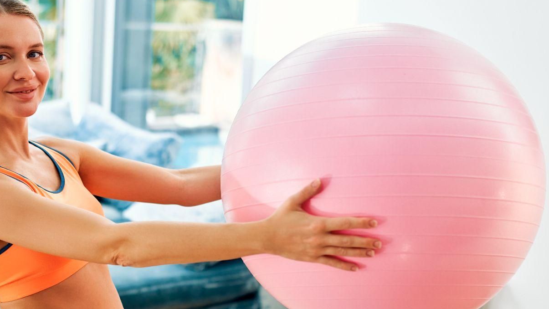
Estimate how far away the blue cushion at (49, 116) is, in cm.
441.4
